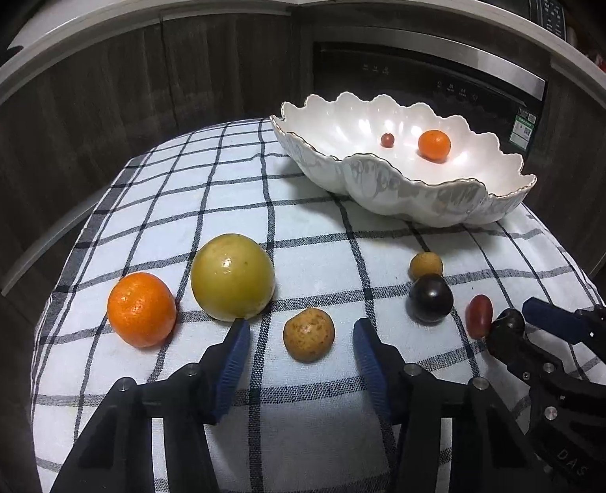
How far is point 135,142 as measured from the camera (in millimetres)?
385

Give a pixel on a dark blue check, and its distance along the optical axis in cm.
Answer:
[315, 427], 8.9 cm

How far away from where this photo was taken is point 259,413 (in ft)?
0.309

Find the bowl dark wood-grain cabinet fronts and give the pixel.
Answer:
[106, 92]

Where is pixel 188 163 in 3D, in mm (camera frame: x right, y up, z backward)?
(-151, 112, -283)

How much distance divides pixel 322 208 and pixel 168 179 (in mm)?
193

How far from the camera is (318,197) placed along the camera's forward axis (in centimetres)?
22.4

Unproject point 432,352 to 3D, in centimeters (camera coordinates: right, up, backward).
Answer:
(7.5, -6.0, -11.5)

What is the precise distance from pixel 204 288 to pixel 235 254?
23mm

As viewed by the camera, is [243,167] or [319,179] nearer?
[319,179]

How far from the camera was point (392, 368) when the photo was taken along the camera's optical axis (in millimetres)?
75

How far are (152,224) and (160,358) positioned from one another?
0.441ft

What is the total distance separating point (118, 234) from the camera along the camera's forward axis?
0.613ft

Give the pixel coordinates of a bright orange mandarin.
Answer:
(142, 309)

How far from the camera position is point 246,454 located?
3.04 inches

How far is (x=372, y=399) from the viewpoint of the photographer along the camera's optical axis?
9.9 centimetres

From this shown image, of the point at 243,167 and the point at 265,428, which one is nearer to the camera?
the point at 265,428

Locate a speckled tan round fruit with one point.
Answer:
(309, 334)

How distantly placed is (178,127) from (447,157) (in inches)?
20.83

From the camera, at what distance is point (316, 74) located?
574 millimetres

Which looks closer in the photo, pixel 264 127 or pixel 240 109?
pixel 264 127

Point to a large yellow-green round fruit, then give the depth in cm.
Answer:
(232,277), 11.3 cm
